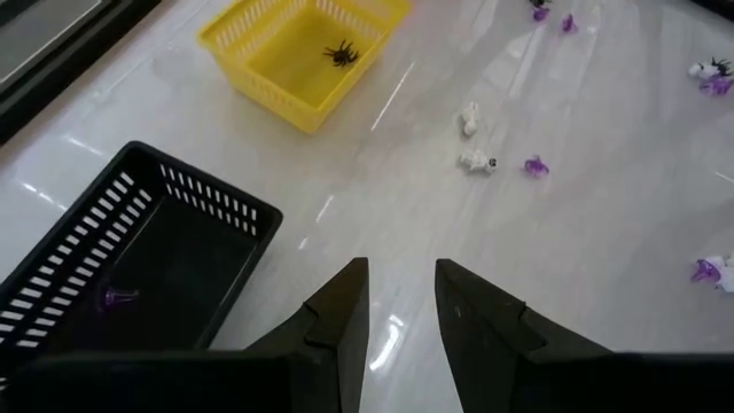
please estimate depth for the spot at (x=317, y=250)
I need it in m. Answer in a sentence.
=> From the lens, the spot at (x=317, y=250) is about 0.291 meters away.
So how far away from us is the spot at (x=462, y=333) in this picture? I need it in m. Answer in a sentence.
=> From where the picture was taken, the spot at (x=462, y=333) is about 0.083 meters away.
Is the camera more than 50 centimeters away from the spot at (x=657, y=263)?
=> Nope
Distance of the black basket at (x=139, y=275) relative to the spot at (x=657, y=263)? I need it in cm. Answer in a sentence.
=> From the spot at (x=657, y=263) to the black basket at (x=139, y=275) it is 44.1 centimeters.
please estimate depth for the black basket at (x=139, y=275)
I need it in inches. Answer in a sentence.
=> The black basket at (x=139, y=275) appears at a camera distance of 10.1 inches.
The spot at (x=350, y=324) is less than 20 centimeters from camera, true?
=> Yep
